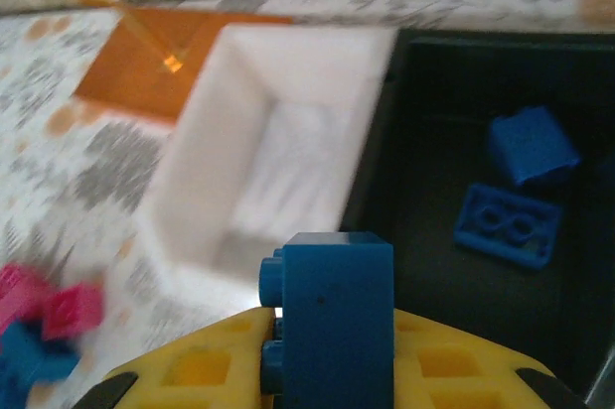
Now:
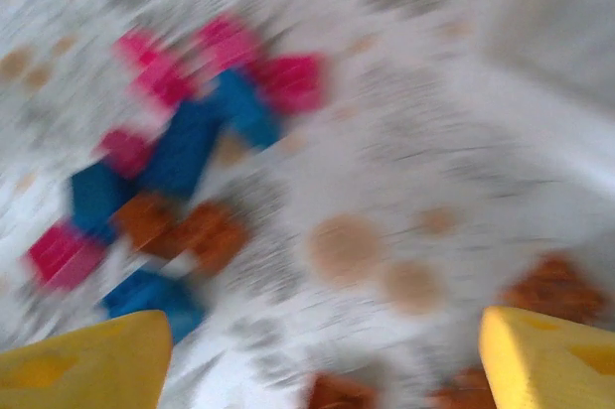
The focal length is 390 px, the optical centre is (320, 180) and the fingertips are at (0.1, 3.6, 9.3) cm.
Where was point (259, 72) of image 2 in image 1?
[42, 312]
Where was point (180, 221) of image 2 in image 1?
out of view
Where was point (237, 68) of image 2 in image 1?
[20, 317]
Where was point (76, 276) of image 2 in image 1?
out of view
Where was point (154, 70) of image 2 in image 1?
out of view
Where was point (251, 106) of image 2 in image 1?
[36, 352]
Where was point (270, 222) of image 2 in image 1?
out of view
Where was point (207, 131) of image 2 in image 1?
[7, 392]
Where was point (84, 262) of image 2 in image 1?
out of view
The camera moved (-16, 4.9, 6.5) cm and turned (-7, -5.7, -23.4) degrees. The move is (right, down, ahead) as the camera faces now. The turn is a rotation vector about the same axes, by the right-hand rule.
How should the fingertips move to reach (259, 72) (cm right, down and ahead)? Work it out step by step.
Same point in image 1: (42, 312)
Lens distortion: small
Corrected for the turn = (42, 312) rotated by (7, 5.7, 23.4) degrees = (82, 153)
Disparity in x = 82 - 259 = -177 px
Pixels from centre = 82 - 320 = -238 px
Depth = (focal length * move right - pixels from centre * move ahead) / disparity = (390 * (-16) - (-238) * 6.5) / (-177) = (-6240 - (-1547)) / (-177) = -4693 / (-177) = 26.5 cm
Right of the camera = (x - centre x) * depth / focal length = (259 - 320) * 26.5 / 390 = -4.1 cm
Down from the camera = (y - centre y) * depth / focal length = (72 - 180) * 26.5 / 390 = -7.3 cm
Offset = (right, down, depth) - fingertips = (-4.1, -7.3, 26.5) - (0.1, 3.6, 9.3) = (-4.2, -10.9, 17.2) cm
Between the fingers? no
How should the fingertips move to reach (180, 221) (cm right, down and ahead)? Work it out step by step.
Same point in image 1: out of view, so can't triangulate
Depth ≈ 24.1 cm
Right of the camera = (x - centre x) * depth / focal length = (180 - 320) * 24.1 / 390 = -8.7 cm
Down from the camera = (y - centre y) * depth / focal length = (221 - 180) * 24.1 / 390 = 2.5 cm
Offset = (right, down, depth) - fingertips = (-8.7, 2.5, 24.1) - (0.1, 3.6, 9.3) = (-8.8, -1.1, 14.8) cm
Between the fingers? no
